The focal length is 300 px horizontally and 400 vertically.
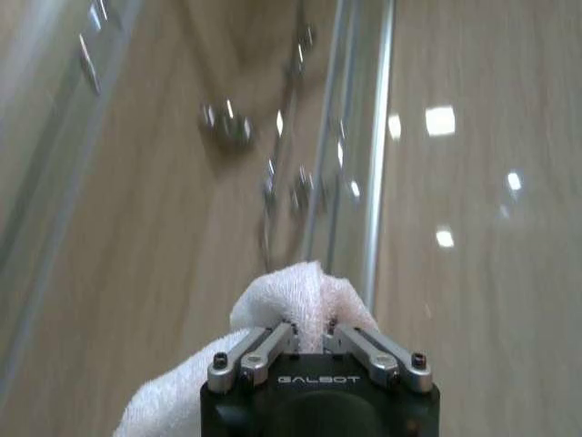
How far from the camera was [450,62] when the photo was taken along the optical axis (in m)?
0.898

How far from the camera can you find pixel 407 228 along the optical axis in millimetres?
756

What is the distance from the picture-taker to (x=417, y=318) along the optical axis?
0.732 meters

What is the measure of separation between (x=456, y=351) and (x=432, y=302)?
3.77 inches

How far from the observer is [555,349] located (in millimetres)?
621

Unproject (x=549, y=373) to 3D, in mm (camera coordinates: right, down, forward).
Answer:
(533, 233, 614)

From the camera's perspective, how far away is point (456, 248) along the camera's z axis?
0.740 m

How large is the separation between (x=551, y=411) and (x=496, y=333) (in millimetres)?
134

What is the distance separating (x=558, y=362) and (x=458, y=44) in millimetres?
683

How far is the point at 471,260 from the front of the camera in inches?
28.39

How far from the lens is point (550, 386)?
610mm

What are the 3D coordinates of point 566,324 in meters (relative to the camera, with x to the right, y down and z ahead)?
(0.583, 0.161, 0.632)

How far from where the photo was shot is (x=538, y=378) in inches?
24.31

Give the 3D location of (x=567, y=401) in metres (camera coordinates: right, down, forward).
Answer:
(0.557, 0.269, 0.602)

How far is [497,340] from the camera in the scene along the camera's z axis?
664 millimetres

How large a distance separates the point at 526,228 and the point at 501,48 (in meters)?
0.429
